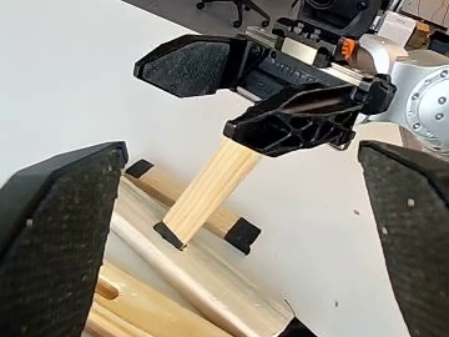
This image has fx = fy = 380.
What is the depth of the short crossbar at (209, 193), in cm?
25.3
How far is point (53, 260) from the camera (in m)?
0.07
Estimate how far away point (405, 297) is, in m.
0.07
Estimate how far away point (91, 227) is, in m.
0.08
